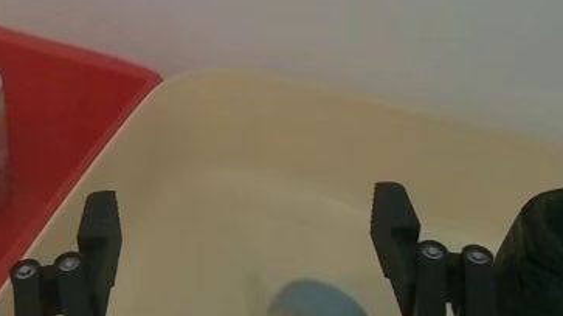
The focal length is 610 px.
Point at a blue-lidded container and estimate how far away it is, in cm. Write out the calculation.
Position in the image: (318, 305)
Endpoints: (272, 300), (367, 314)
Size in pixels = √((367 − 272)² + (314 − 300)²) = 96 px
Real size ≈ 5.0 cm
Depth = focal length × real size ÷ size in pixels = 610 × 5.0 ÷ 96 = 31.8 cm
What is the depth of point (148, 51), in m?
0.456
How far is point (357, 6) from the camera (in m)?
0.401
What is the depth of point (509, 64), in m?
0.394
